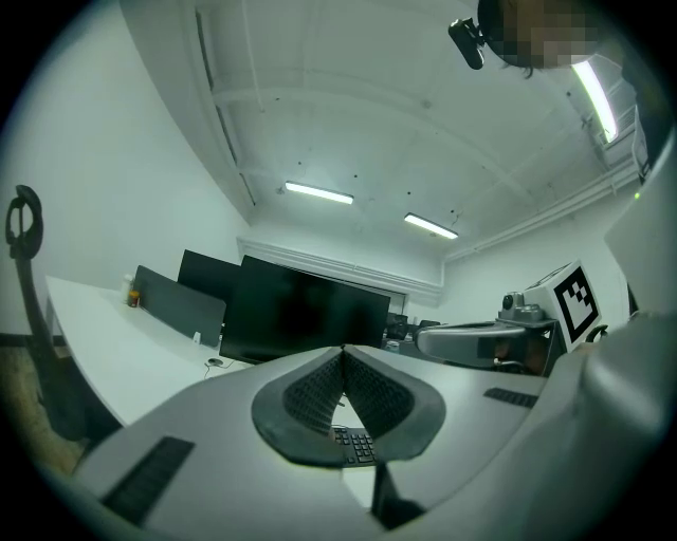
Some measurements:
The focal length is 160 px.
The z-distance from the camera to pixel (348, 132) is 6.5 ft.
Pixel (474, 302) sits 9.5 ft from the camera.
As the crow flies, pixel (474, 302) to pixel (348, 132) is 13.5 ft.
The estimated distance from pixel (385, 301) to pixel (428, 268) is 13.3 ft.
